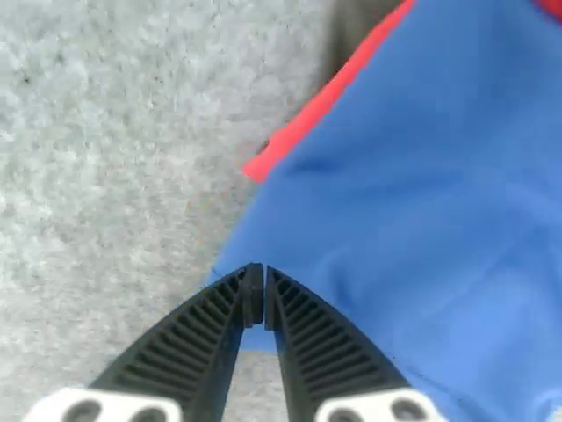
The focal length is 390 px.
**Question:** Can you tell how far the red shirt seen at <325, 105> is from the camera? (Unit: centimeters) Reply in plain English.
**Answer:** The estimated depth of the red shirt seen at <325, 105> from the camera is 15.2 cm.

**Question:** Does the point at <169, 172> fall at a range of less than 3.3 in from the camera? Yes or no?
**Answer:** No

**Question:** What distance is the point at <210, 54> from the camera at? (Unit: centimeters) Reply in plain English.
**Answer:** The depth of the point at <210, 54> is 17.0 cm.

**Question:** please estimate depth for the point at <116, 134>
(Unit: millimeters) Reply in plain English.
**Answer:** Measured from the camera, the point at <116, 134> is 177 mm away.

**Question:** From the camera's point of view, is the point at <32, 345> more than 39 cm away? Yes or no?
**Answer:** No

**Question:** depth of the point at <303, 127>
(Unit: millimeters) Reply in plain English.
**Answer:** From where the picture was taken, the point at <303, 127> is about 152 mm away.

